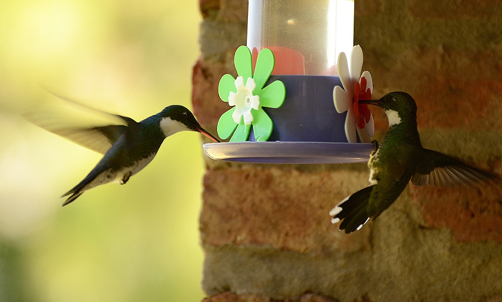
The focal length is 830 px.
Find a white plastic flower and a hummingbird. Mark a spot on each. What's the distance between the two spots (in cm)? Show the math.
White plastic flower: pixel (354, 95), depth ≈ 49.9 cm
Hummingbird: pixel (125, 143), depth ≈ 52.3 cm
Offset in the image plane ≈ 14.3 cm
Depth offset = 52.3 - 49.9 = 2.4 cm
Straight-line distance = √(offset in the image plane² + depth offset²) = √(14.3² + 2.4²) = 14.5 cm
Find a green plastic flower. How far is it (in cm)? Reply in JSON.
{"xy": [249, 97], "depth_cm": 49.9}
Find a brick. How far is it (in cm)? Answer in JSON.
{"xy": [279, 210], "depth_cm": 57.9}
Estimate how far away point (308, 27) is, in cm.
54.1
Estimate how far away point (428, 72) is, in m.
0.572
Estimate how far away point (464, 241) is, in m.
0.551
